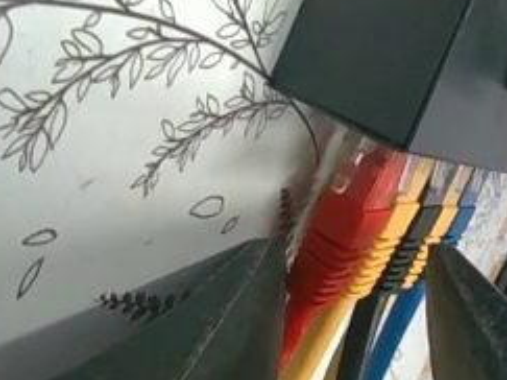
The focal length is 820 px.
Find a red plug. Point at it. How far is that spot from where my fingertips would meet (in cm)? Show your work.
Where the fingertips would meet: at (349, 257), depth: about 14.9 cm
Red plug: at (353, 211), depth: about 15.3 cm
Forward = object depth - fingertip depth = 15.3 - 14.9 = 0.4 cm
Right of the fingertips: about 0.1 cm
Down from the fingertips: about -0.8 cm
Total distance = sqrt(forward^2 + right^2 + down^2) = sqrt(0.4^2 + 0.1^2 + (-0.8)^2) = 0.9 cm
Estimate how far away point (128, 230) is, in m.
0.11
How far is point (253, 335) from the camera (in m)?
0.10
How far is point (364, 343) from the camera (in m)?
0.18
